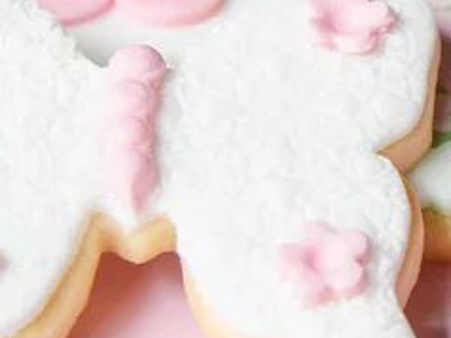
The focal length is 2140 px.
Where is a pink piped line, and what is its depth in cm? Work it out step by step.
Location: (133, 124)
Edges: (133, 213), (137, 44)
Size in pixels = √((137 − 133)² + (213 − 44)²) = 169 px
True size ≈ 2.4 cm
Distance from the camera = focal length × true size ÷ size in pixels = 2140 × 2.4 ÷ 169 = 30.4 cm
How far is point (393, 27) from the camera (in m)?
0.323
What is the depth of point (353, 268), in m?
0.297
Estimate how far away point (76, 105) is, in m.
0.309
